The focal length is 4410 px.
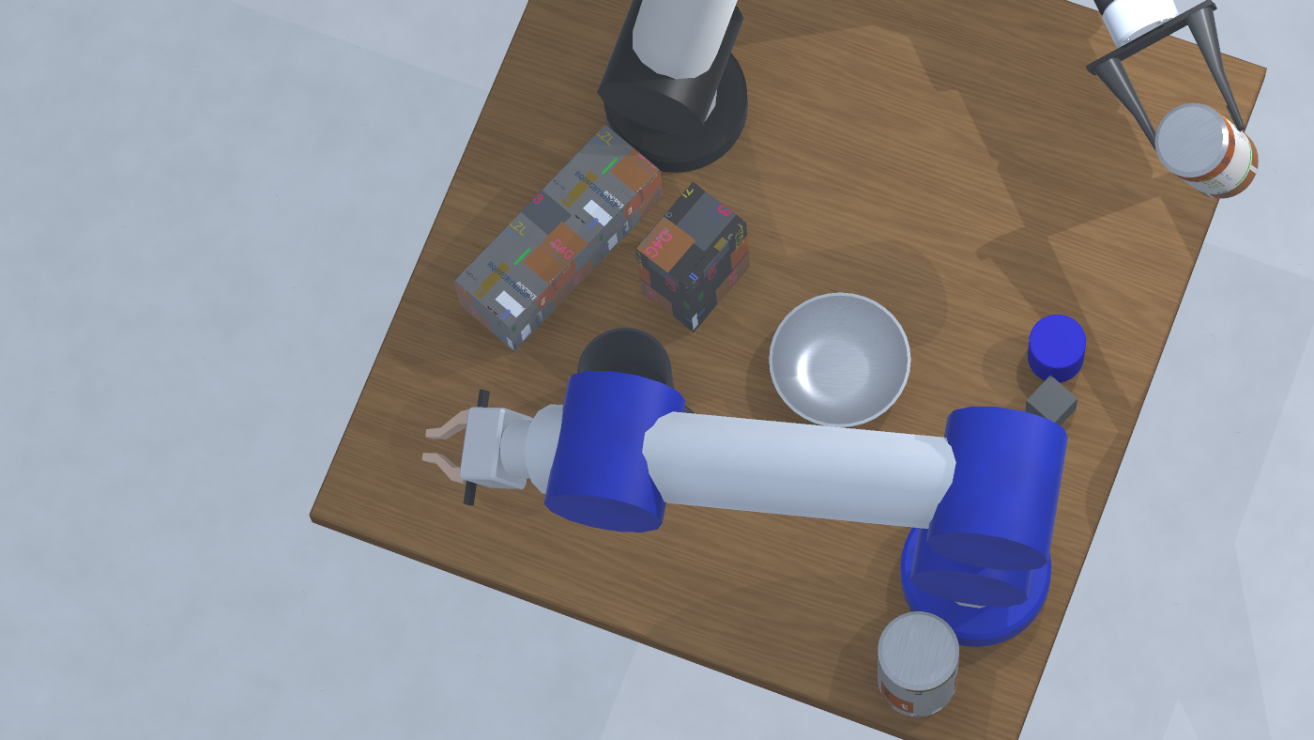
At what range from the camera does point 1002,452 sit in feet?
12.51

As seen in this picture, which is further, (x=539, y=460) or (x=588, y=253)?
(x=588, y=253)

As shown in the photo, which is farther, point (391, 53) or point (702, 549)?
point (391, 53)

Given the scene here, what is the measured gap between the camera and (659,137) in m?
4.25

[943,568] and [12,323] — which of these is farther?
[12,323]

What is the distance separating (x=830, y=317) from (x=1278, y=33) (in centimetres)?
124.7

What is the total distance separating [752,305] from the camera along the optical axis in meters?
4.23

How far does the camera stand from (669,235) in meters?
4.12

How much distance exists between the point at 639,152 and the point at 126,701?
3.844 ft

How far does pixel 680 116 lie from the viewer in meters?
4.14

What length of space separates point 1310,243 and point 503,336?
52.57 inches

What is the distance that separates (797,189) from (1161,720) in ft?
3.39

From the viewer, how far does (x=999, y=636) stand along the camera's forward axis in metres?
4.08

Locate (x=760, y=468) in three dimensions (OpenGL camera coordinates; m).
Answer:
(0.091, -0.086, -3.861)

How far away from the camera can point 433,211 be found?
5.24 metres

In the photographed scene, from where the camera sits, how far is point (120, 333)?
5.21 metres

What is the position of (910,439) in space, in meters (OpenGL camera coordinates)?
(0.222, -0.061, -3.855)
